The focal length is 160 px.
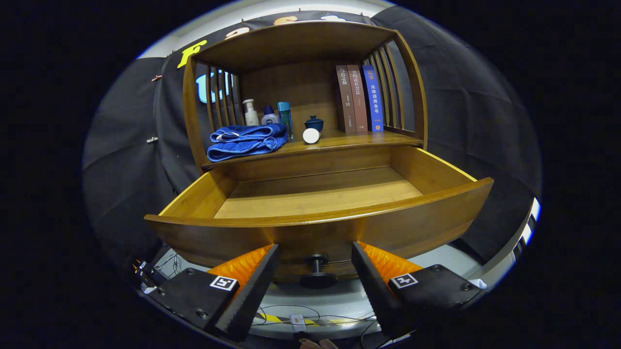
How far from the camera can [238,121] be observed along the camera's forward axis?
0.534 meters

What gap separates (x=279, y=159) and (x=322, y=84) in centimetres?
40.4

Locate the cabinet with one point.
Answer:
(301,48)

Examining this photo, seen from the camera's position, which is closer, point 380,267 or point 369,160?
point 380,267

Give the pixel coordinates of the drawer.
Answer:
[320,213]

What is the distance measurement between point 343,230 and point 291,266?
7.9cm

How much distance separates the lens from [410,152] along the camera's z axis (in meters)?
0.329

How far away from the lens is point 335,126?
611 mm

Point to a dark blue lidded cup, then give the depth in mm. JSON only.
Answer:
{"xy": [314, 122], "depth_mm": 484}

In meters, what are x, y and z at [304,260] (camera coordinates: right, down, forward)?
(-0.010, 0.095, 0.147)

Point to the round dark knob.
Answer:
(316, 271)

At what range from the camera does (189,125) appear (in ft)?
0.877

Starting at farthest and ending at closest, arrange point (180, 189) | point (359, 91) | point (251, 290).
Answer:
point (180, 189) > point (359, 91) > point (251, 290)

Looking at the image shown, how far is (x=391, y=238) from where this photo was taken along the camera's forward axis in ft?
0.454

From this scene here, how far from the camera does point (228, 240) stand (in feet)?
0.444

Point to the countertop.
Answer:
(349, 139)

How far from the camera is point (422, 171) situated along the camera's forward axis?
292 mm

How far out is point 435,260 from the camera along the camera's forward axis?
14.7 centimetres

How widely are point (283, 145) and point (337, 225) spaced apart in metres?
0.317

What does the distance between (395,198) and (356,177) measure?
134 millimetres

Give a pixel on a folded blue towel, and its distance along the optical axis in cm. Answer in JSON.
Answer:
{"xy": [246, 145], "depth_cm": 31.6}

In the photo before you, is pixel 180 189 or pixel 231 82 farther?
pixel 180 189

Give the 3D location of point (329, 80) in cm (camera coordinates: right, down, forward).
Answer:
(6.1, -45.9, 51.1)
